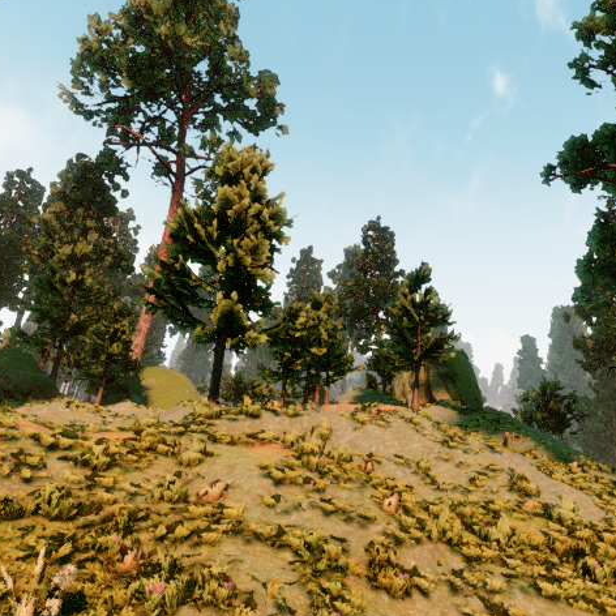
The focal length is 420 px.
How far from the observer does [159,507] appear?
6.36m

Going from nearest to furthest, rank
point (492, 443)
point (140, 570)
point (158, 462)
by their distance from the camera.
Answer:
point (140, 570) < point (158, 462) < point (492, 443)

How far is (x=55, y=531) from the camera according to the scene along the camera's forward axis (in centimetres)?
544

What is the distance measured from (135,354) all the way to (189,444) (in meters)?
37.4

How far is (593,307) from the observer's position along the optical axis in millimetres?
49775

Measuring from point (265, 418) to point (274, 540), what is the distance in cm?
535

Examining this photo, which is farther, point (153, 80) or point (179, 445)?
point (153, 80)

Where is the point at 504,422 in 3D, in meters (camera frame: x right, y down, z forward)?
(10.53, 6.12, 21.21)

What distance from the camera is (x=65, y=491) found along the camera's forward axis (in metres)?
6.11

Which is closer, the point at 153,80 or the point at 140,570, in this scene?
the point at 140,570

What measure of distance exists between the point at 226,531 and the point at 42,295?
1617 inches

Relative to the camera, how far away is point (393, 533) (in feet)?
21.1

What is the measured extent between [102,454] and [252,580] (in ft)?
12.9

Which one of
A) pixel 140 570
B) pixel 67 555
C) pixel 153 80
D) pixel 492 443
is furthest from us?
pixel 153 80

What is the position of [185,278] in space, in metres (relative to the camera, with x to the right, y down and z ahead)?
(-4.02, -0.95, 14.46)

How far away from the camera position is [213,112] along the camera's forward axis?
168 ft

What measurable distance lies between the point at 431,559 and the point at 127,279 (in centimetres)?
7999

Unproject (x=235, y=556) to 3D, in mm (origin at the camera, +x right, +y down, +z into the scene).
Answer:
(-875, 3068, 5094)

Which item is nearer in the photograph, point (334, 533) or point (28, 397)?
point (334, 533)

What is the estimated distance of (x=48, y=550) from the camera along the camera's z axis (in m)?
5.14

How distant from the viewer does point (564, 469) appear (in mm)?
14278

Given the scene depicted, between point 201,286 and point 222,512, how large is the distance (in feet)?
34.7

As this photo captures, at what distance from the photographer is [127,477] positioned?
23.5 feet
